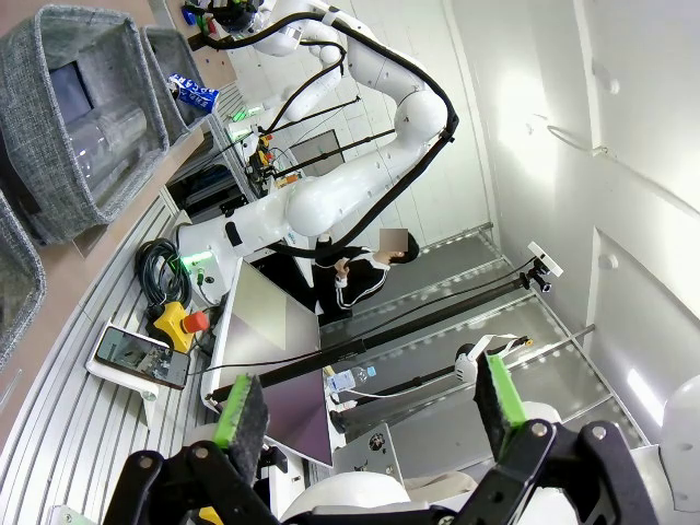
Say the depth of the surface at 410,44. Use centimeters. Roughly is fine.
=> The surface at 410,44 is at a depth of 290 centimeters.
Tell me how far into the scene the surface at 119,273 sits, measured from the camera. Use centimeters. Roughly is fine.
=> The surface at 119,273 is at a depth of 63 centimeters.
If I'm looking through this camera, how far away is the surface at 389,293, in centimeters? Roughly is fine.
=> Looking through the camera, the surface at 389,293 is about 385 centimeters away.
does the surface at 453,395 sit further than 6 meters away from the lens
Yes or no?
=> no
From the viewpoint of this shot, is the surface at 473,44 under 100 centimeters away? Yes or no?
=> no
